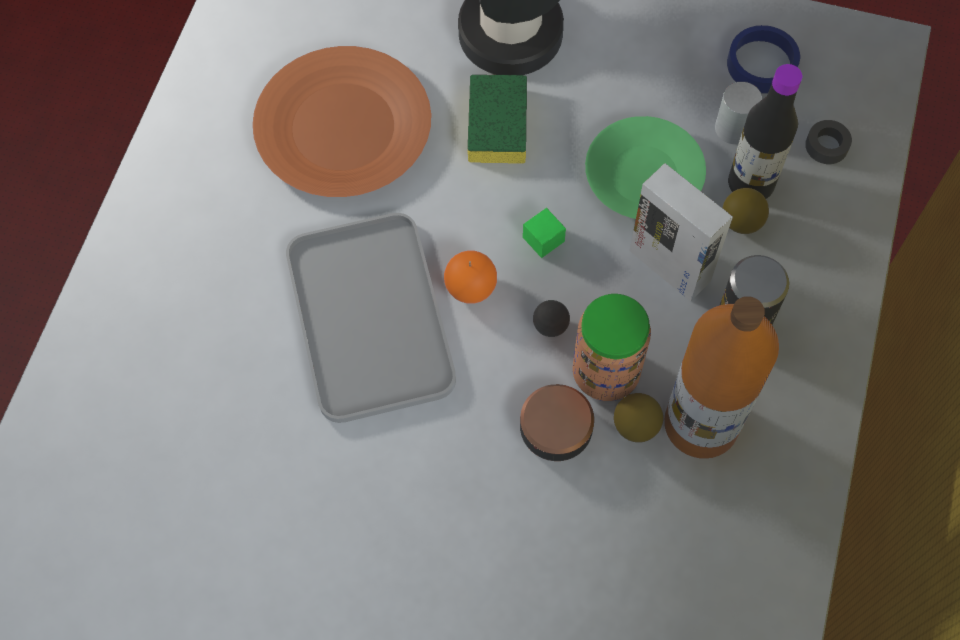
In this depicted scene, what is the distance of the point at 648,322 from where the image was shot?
1427 mm

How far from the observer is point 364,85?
1.72 meters

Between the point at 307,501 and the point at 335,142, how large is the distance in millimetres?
478

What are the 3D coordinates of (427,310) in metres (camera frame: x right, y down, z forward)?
(-0.064, -0.012, 1.585)

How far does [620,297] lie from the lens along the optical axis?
4.723 ft

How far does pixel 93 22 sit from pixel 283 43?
1.32m

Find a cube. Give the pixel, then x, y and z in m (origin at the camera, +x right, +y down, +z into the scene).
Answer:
(544,232), at (0.079, -0.107, 1.589)

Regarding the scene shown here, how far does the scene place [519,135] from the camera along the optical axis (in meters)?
1.65

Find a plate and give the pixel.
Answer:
(638, 158)

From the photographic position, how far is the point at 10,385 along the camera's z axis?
2535 millimetres

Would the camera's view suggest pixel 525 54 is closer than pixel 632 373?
No

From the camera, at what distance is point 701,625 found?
142.7 cm

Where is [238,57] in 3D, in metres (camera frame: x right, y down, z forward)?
(-0.323, -0.351, 1.746)

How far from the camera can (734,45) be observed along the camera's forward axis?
1716mm

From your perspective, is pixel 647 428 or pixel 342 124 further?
pixel 342 124

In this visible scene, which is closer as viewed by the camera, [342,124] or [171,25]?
[342,124]

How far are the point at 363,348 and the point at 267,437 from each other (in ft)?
0.51

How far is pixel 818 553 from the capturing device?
1.46 m

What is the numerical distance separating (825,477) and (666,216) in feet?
1.15
